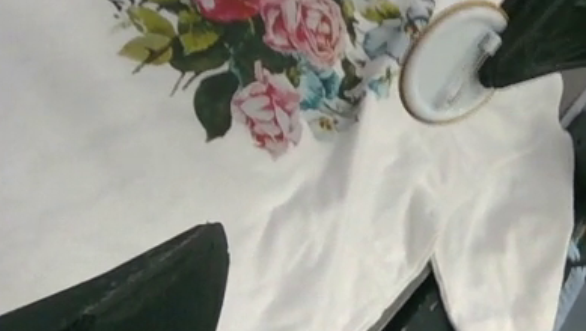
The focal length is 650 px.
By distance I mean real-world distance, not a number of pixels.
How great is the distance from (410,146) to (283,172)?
0.111 meters

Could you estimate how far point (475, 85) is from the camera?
0.205m

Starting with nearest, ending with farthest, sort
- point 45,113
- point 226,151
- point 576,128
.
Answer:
point 45,113
point 226,151
point 576,128

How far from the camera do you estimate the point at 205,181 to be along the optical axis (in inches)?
14.98

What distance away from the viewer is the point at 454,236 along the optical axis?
48.2 cm

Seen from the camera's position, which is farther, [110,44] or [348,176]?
[348,176]

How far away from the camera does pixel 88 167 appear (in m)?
0.346

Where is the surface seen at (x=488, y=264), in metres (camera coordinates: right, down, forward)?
(0.154, 0.078, 0.497)

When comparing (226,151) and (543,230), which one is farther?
(543,230)

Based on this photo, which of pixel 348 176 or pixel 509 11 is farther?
pixel 348 176

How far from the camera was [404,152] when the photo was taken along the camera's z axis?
0.467 metres

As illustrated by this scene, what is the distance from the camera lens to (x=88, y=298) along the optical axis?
10.3 cm

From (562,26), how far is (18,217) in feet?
0.831

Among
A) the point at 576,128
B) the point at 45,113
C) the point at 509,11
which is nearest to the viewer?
the point at 509,11

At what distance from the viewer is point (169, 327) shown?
120 mm

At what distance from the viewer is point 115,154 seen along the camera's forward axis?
1.165ft

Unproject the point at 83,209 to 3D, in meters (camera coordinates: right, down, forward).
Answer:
(-0.099, 0.021, 0.341)

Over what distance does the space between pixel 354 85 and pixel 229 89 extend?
100mm

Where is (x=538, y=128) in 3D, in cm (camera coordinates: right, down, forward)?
(22.7, -3.4, 57.5)

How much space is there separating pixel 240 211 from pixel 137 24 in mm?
117

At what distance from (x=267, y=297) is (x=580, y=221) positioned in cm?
34.8

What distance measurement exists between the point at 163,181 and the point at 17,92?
0.263ft

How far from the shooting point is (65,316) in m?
0.095
